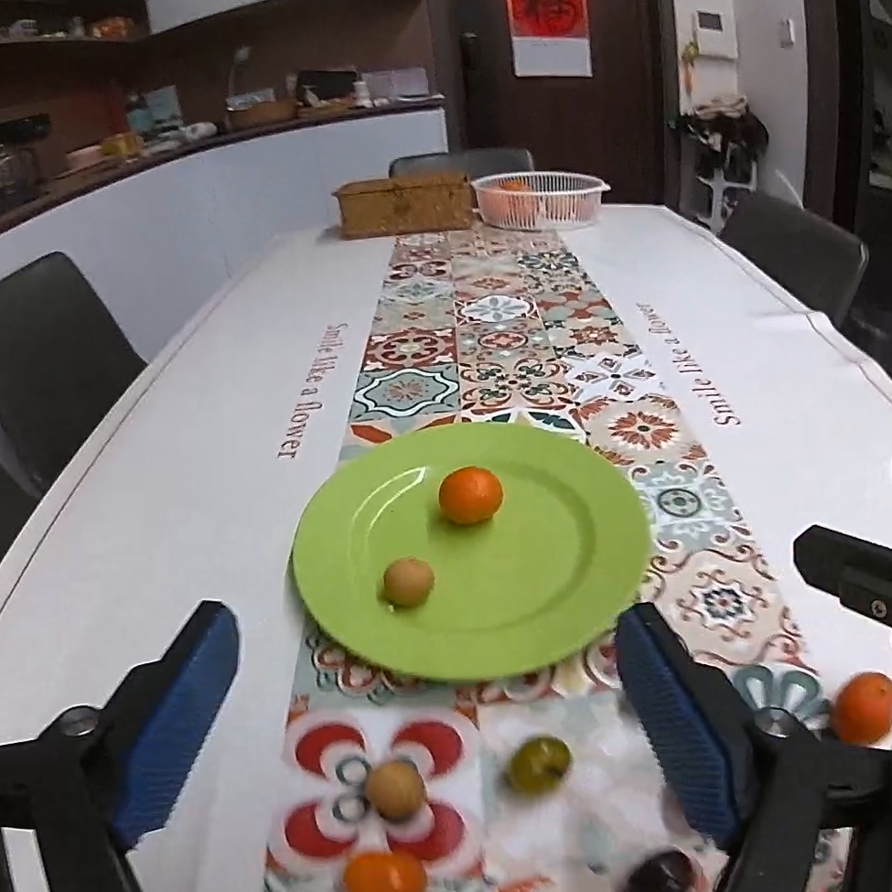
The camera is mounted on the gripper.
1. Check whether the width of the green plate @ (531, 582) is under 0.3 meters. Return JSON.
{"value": true}
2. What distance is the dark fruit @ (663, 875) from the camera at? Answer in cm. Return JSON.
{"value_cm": 16.3}
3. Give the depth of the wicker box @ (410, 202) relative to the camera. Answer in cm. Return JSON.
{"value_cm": 97.2}
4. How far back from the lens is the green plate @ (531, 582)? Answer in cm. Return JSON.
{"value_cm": 31.7}
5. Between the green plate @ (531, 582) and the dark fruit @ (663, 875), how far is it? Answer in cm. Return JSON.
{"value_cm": 18.3}
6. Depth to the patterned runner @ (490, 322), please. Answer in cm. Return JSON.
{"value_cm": 63.1}
